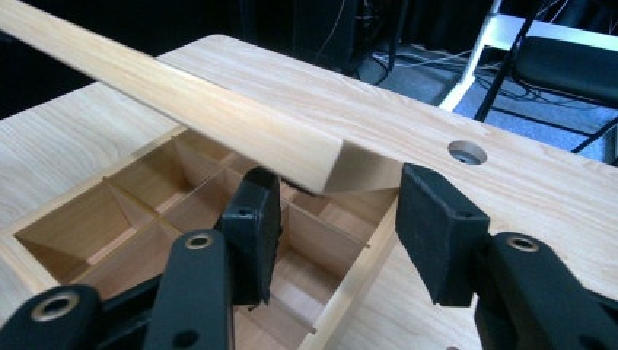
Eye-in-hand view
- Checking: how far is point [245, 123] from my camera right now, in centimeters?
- About 8 centimeters.
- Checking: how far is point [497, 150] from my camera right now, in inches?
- Maybe 17 inches.
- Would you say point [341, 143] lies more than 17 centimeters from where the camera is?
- Nope.
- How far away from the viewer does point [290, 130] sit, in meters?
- Point [290, 130] sits about 0.08 meters away.
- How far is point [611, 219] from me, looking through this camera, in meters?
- Around 0.34 meters.
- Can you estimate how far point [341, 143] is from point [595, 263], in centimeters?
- ~36 centimeters
